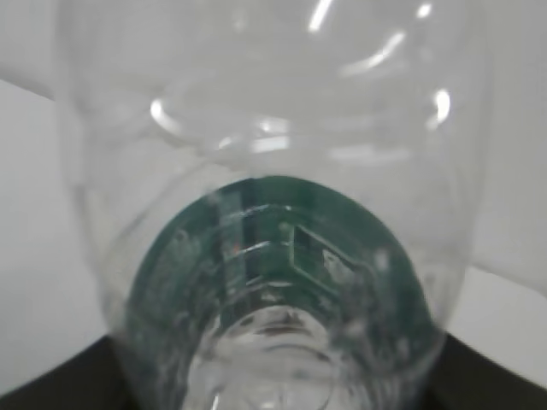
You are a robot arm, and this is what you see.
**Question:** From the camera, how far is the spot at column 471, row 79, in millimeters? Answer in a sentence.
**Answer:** The camera is separated from the spot at column 471, row 79 by 437 millimeters.

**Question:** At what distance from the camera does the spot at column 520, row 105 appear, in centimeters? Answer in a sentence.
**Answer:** Relative to the camera, the spot at column 520, row 105 sits at a depth of 43.3 centimeters.

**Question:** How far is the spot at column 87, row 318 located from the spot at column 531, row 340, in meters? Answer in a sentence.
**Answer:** distance from the spot at column 87, row 318 to the spot at column 531, row 340 is roughly 0.431 meters

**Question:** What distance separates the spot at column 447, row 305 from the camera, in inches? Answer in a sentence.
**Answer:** The distance between the lens and the spot at column 447, row 305 is 18.0 inches.

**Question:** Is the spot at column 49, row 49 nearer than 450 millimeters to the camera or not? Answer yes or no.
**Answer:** no

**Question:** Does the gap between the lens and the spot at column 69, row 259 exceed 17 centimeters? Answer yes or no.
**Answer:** yes

